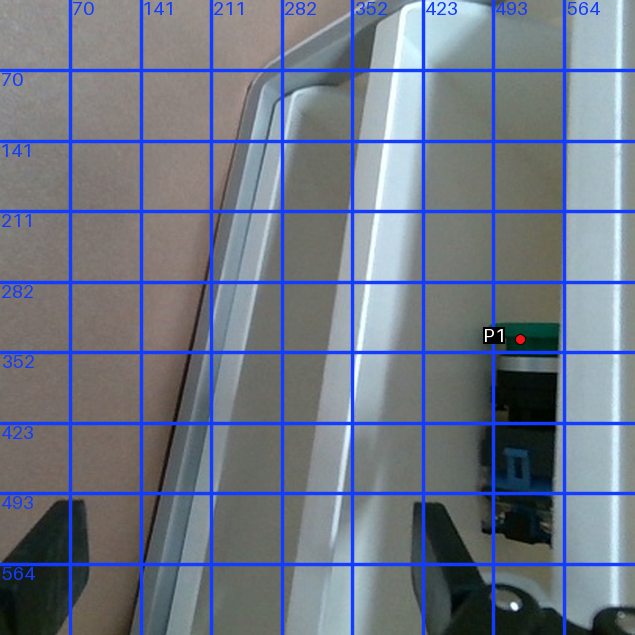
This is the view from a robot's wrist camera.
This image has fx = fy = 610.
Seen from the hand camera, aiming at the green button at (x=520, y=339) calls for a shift up.
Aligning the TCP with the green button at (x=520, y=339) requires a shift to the right.
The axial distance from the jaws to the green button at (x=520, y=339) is 61 mm.
